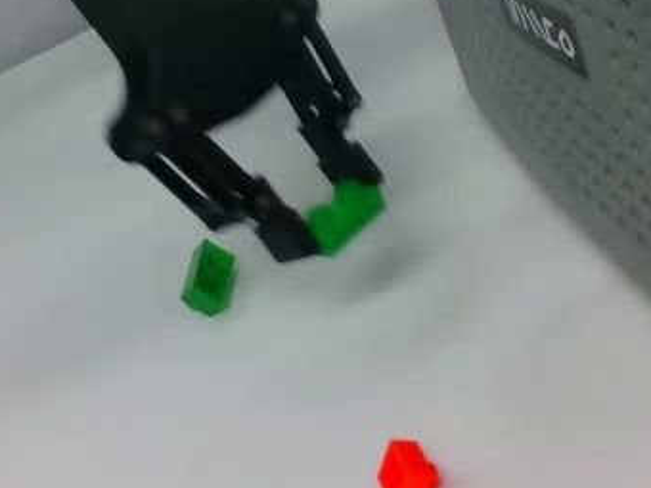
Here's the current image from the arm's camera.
What depth does the camera see the small green block at x=211, y=274 at? (in meters)
Answer:
0.494 metres
What depth does the camera see the red block at x=406, y=473 at? (in meters)
Answer:
0.359 metres
The small green block at x=211, y=274 width? (in meters)
Answer:
0.020 metres
Estimate the real-world distance between the small green block at x=211, y=274 and the red block at x=406, y=473. (in meters)
Answer:
0.155 metres
